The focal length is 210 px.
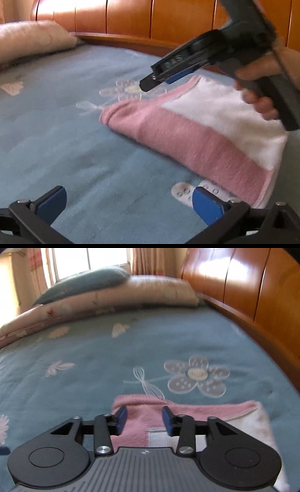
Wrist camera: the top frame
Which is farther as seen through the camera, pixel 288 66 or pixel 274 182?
pixel 274 182

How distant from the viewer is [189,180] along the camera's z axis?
10.91 inches

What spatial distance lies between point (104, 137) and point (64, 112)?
0.135 metres

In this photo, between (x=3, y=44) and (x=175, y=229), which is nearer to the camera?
(x=175, y=229)

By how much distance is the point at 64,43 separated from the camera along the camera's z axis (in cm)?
86.8

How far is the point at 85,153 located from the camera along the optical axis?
310 mm

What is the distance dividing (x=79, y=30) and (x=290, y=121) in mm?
1087

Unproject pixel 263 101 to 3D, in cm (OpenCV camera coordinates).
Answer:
(13.3, -2.5, 21.7)

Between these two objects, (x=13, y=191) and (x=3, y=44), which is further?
(x=3, y=44)

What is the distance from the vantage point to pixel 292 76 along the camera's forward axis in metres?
0.175

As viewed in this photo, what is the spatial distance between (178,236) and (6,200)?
22.8 centimetres

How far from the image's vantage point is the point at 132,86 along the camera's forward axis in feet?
1.768

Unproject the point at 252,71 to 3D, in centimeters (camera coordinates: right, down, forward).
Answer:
(11.0, -5.5, 19.7)

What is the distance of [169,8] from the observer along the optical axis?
699mm

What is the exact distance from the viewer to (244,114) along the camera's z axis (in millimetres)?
340

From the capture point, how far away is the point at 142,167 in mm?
294

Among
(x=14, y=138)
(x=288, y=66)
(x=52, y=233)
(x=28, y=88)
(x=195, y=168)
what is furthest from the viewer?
(x=28, y=88)

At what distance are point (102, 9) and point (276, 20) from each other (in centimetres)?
75.7

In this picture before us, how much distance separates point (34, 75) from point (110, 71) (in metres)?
0.269

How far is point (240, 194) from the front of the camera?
238mm

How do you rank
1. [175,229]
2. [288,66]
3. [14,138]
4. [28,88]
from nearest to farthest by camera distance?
[288,66] → [175,229] → [14,138] → [28,88]

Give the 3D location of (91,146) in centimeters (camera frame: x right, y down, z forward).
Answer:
(-9.4, 3.8, 32.7)

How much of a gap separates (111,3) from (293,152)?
90.7 cm
